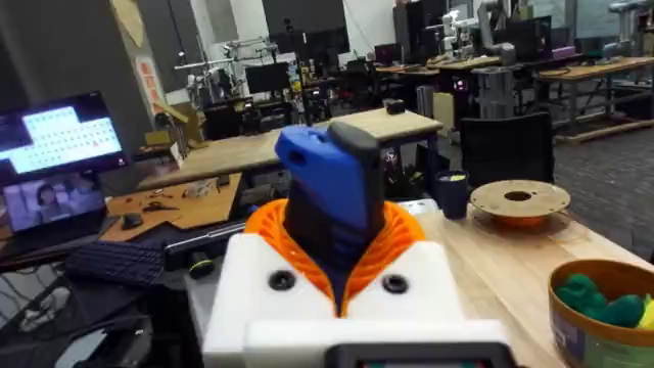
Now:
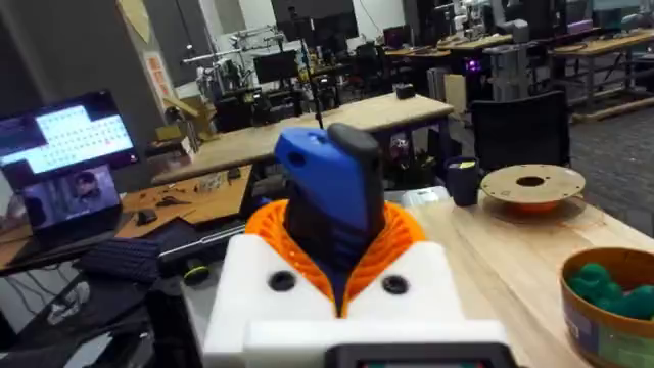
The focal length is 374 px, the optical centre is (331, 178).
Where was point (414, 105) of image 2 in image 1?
[404, 121]
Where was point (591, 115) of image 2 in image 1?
[573, 137]
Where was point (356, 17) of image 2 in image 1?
[348, 33]
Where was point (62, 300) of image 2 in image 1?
[37, 305]
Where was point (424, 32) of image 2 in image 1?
[414, 50]
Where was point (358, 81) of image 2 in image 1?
[348, 95]
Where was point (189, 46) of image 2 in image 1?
[181, 53]
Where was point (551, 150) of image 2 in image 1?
[536, 169]
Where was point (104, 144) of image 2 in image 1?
[92, 146]
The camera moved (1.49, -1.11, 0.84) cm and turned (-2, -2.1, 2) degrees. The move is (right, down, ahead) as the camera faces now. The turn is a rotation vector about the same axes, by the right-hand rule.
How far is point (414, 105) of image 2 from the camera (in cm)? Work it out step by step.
In image 1: (404, 121)
Lens distortion: small
Corrected for the turn = (404, 121) rotated by (2, 2.1, -2) degrees = (417, 104)
Parallax in x = 417 − 414 = 3 px, too small to triangulate
Estimated depth ≈ 250.6 cm
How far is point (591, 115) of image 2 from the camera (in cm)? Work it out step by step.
In image 1: (573, 137)
Lens distortion: small
Corrected for the turn = (573, 137) rotated by (2, 2.1, -2) degrees = (592, 114)
Parallax in x = 592 − 591 = 1 px, too small to triangulate
Estimated depth ≈ 375.7 cm
